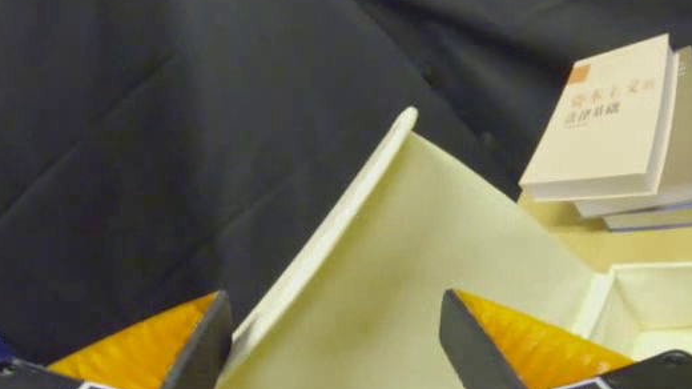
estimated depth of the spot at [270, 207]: 0.867 m
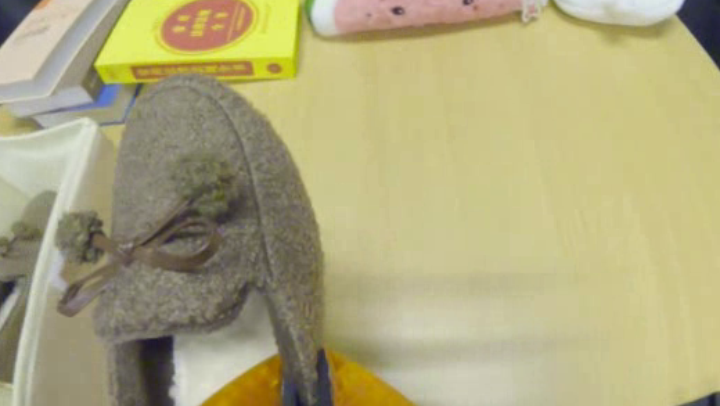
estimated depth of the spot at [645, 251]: 0.347 m
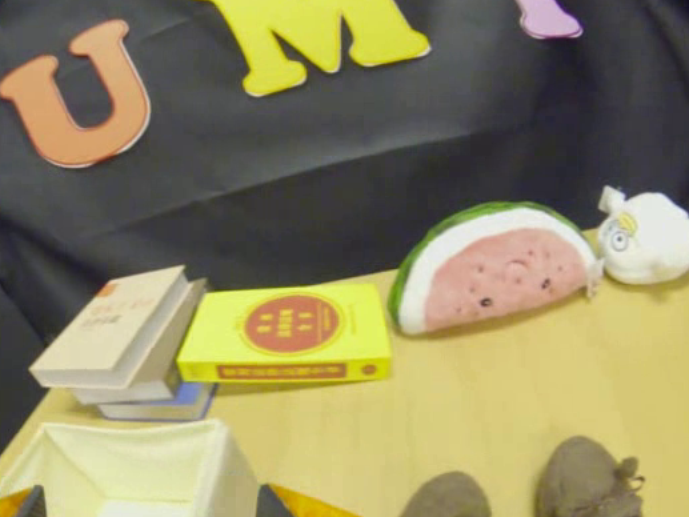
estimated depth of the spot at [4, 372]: 0.765 m
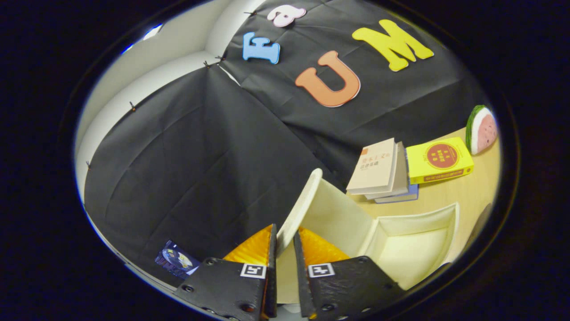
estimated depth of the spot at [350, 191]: 0.502 m
